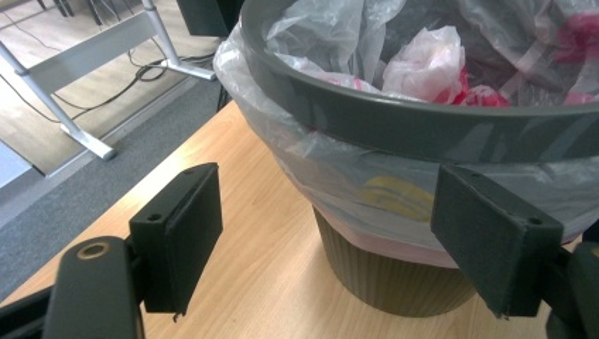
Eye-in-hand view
<question>Next: the bag at (339, 170) or the surface at (578, 79), which is closer to the camera?</question>
<answer>The bag at (339, 170)</answer>
<question>Can you tell me whether the surface at (45, 212) or the surface at (208, 103) is closer to the camera?</question>
<answer>The surface at (45, 212)</answer>
<question>Need the farther of the surface at (421, 290) and the surface at (447, 125) from the camera.</question>
<answer>The surface at (421, 290)</answer>
<question>Tell me the distance from the camera to the surface at (266, 153). (Unit: centimeters)</question>
<answer>52.7 cm</answer>
<question>Depth reading at the surface at (362, 122) (centimeters)?</question>
<answer>11.9 cm</answer>
